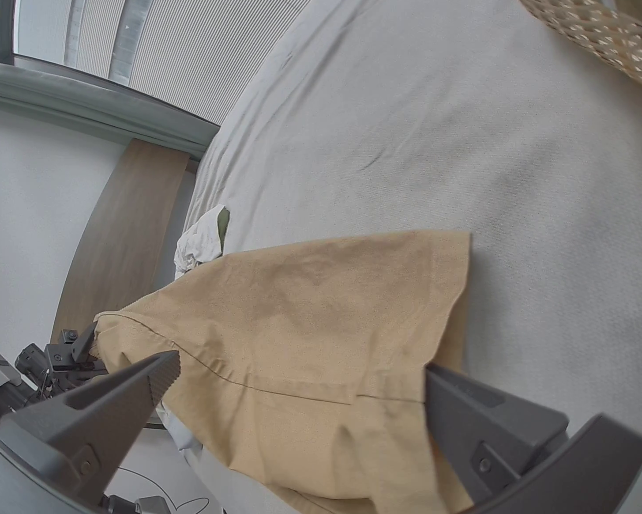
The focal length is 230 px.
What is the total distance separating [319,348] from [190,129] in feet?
4.610

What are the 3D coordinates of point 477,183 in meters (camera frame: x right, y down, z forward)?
(0.102, -0.045, 0.131)

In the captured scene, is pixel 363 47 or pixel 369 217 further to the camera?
pixel 363 47

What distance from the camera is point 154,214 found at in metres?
0.964

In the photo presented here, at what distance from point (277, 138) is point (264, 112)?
191 mm

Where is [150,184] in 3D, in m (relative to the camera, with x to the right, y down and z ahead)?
(-0.919, -0.389, 0.991)

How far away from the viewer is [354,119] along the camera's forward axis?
234 mm

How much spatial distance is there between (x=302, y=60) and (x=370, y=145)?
15.09 inches

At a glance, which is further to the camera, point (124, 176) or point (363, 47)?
point (124, 176)

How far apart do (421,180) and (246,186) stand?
38.9 centimetres

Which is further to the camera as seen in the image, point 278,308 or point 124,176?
point 124,176

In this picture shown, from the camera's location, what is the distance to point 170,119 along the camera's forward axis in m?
0.964

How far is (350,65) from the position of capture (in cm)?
26.2

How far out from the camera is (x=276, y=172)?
0.358 meters

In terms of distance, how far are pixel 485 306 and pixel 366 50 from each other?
32.8cm

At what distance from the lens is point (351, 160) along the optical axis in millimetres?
227

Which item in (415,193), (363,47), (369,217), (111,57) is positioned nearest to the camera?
(415,193)

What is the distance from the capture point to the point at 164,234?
97.5cm

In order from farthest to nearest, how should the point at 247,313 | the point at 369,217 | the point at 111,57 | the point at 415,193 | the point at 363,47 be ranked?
the point at 111,57 → the point at 363,47 → the point at 247,313 → the point at 369,217 → the point at 415,193

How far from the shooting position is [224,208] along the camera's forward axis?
20.83 inches

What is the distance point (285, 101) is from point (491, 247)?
0.448 metres

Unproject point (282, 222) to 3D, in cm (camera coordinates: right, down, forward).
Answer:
(-5.3, -4.8, 31.0)

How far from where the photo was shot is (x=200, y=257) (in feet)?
1.741
